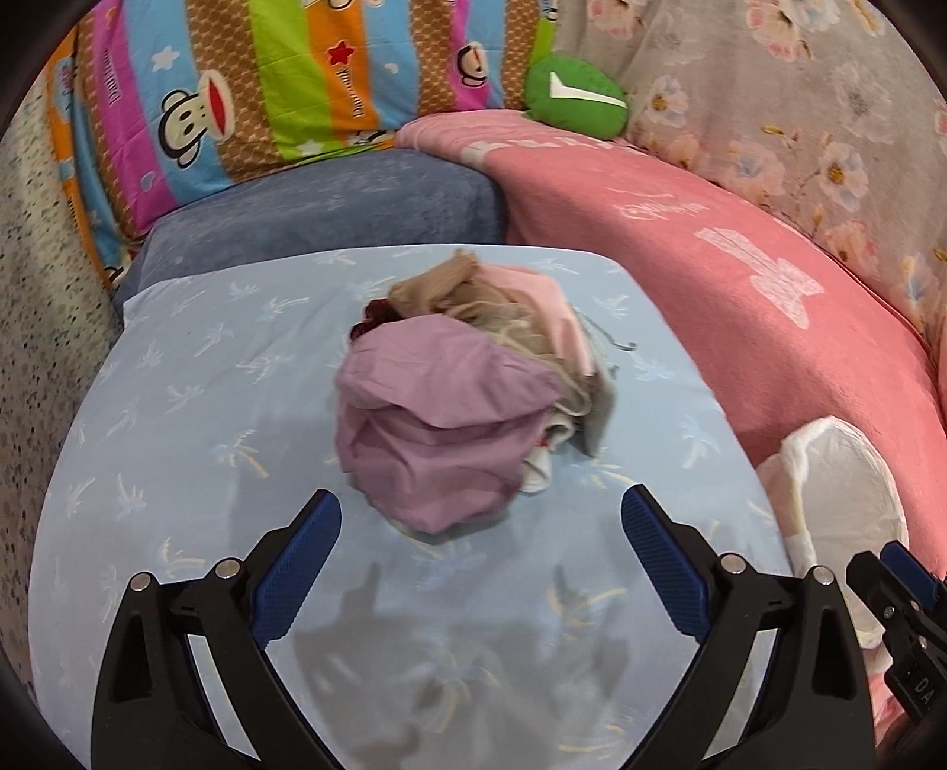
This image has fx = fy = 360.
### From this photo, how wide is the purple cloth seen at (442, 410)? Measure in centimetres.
The physical width of the purple cloth seen at (442, 410) comes out to 9.0 cm.

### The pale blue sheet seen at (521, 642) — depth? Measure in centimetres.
Seen from the camera, the pale blue sheet seen at (521, 642) lies at a depth of 15.5 cm.

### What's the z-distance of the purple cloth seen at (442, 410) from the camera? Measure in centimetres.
The camera sees the purple cloth seen at (442, 410) at a depth of 15.1 cm.

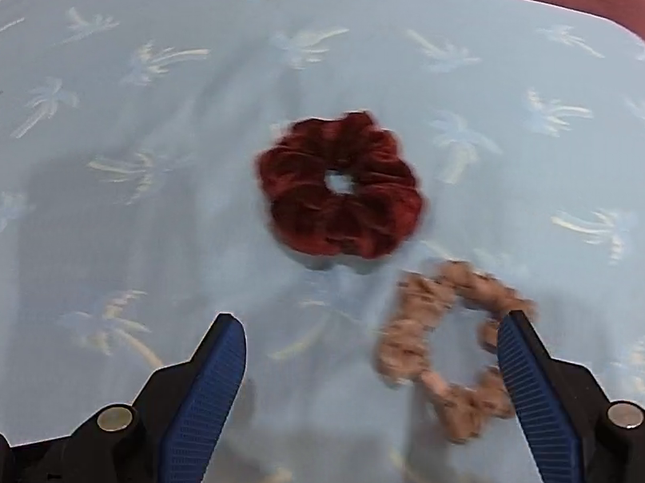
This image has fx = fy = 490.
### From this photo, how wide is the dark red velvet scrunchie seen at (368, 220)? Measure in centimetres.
The physical width of the dark red velvet scrunchie seen at (368, 220) comes out to 6.6 cm.

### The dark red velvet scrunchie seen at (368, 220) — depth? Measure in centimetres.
Seen from the camera, the dark red velvet scrunchie seen at (368, 220) lies at a depth of 20.4 cm.

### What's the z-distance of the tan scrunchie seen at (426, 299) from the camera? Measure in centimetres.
The camera sees the tan scrunchie seen at (426, 299) at a depth of 20.3 cm.

